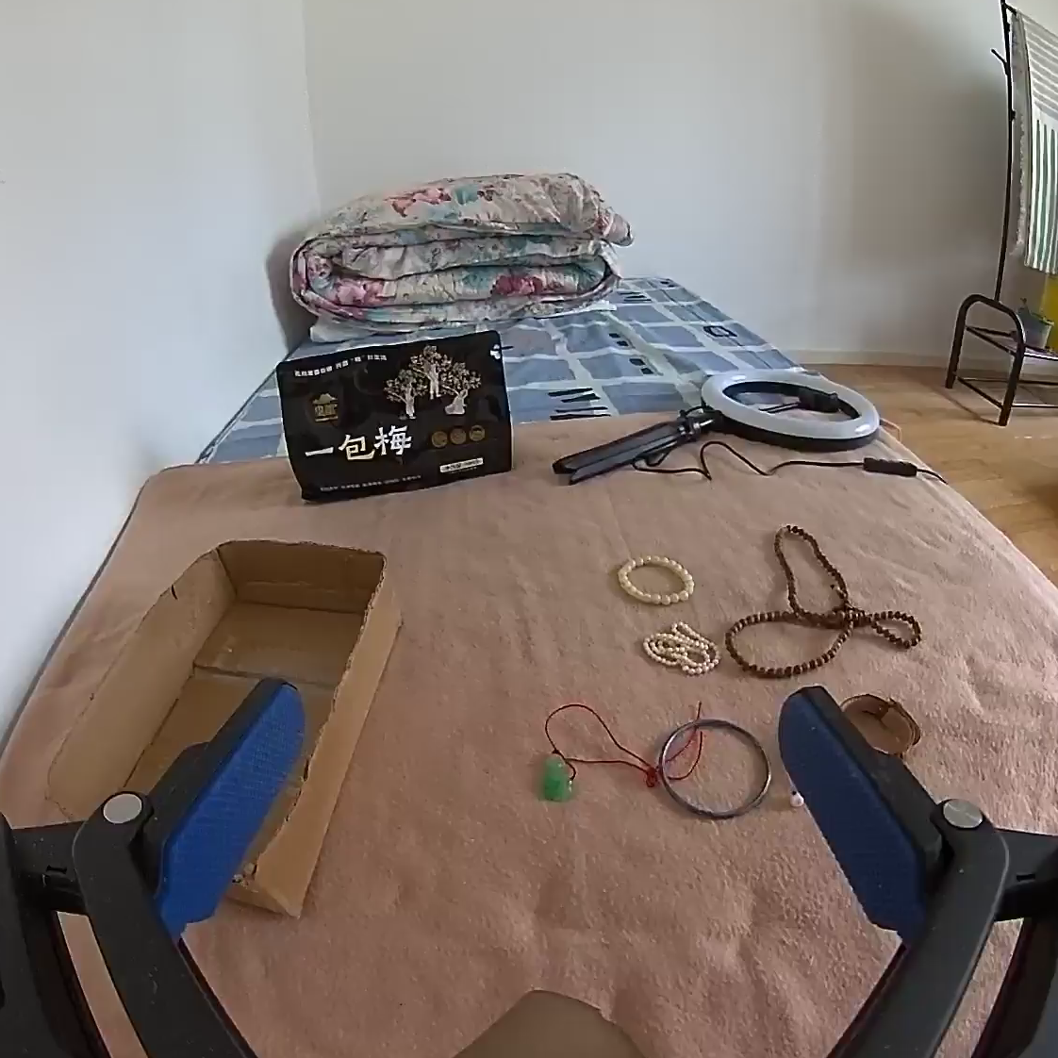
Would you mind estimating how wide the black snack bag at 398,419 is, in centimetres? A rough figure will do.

Approximately 16 cm

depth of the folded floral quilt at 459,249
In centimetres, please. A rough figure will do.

Approximately 114 cm

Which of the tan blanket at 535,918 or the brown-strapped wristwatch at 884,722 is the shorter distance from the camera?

The tan blanket

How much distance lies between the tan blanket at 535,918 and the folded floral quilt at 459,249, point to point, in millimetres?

Approximately 1201 mm

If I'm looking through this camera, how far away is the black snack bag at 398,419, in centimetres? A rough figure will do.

Approximately 58 cm

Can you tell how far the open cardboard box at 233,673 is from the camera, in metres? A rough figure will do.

Approximately 0.39 m

